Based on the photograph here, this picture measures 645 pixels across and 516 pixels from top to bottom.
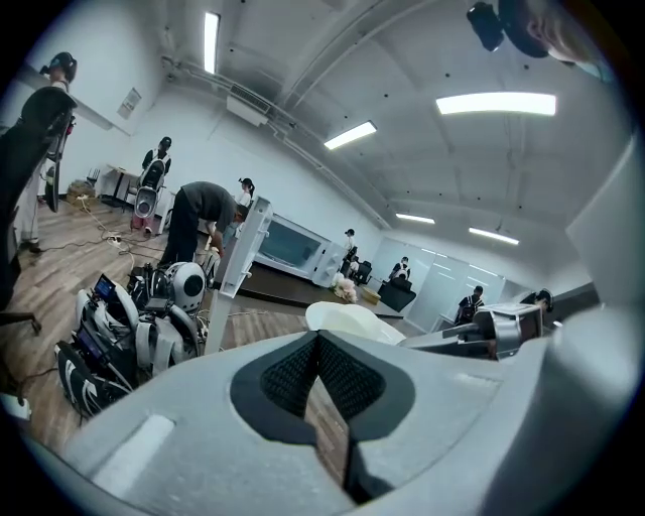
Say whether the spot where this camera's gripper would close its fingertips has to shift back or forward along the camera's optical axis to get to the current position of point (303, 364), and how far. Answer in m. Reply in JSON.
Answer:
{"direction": "back", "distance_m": 0.026}

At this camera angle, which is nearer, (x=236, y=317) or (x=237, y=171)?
(x=236, y=317)

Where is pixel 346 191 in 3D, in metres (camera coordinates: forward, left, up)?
(4.409, -0.779, 1.967)

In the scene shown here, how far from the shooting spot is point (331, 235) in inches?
186.53

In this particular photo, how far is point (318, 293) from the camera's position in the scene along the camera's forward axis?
2.391ft

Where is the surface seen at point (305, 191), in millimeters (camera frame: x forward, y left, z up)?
(3996, 405, 1774)

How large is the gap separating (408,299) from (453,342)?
2.218 metres

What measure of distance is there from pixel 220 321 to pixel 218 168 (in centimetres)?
384.0

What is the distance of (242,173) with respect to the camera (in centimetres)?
313.1

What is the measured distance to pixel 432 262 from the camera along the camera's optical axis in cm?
413.7

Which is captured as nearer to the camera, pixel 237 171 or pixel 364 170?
pixel 237 171

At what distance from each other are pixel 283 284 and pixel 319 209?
157.60 inches

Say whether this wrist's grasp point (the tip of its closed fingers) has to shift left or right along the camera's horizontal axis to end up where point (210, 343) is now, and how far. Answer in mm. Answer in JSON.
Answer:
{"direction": "left", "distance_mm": 408}

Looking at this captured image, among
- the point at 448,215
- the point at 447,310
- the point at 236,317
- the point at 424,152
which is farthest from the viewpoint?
the point at 448,215

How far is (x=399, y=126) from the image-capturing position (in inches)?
91.23

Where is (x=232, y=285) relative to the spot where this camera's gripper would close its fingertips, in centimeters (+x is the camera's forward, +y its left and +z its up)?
(22.0, 21.8, -1.7)

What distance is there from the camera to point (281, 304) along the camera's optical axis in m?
0.510

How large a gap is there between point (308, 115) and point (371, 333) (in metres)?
4.408

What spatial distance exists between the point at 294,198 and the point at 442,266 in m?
4.783

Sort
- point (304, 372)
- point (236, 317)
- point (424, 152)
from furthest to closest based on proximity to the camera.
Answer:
point (424, 152) > point (236, 317) > point (304, 372)

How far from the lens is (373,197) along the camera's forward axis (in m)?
4.671

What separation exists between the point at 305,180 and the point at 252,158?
1488 mm

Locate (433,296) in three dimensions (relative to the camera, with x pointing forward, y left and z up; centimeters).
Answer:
(381.6, -333.7, -119.6)

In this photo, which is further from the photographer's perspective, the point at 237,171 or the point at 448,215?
the point at 448,215

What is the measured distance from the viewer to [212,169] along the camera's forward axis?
2767 millimetres

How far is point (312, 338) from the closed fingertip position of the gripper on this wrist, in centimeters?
1.9

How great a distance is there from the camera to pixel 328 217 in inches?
177.90
